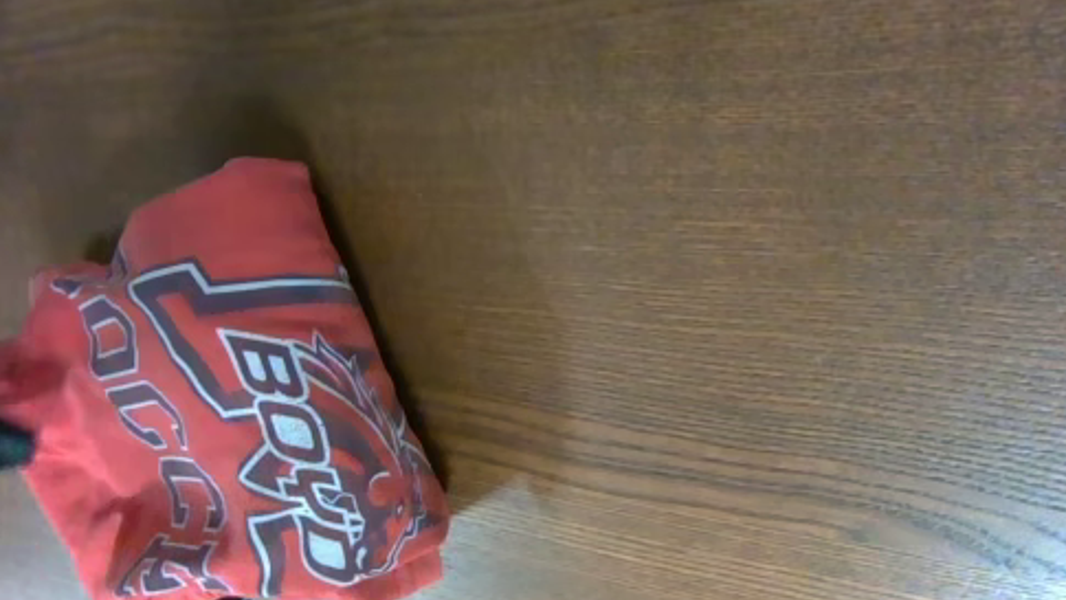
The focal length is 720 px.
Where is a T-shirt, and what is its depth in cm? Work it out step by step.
Location: (234, 480)
Edges: (117, 250), (262, 594)
Size in pixels = sqrt((262 - 117)^2 + (594 - 250)^2) = 373 px
Real size: about 14.6 cm
Depth = focal length * real size / size in pixels = 720 * 14.6 / 373 = 28.2 cm
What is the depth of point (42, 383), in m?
0.305
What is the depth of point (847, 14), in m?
0.206
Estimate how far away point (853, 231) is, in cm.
22.0
